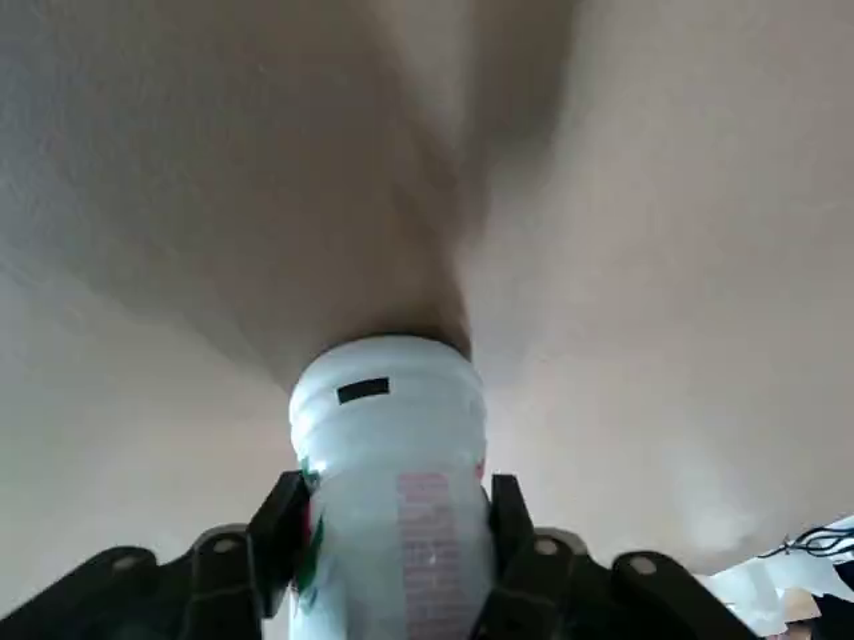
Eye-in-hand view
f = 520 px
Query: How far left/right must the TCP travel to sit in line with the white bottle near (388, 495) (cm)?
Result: left by 0.1 centimeters
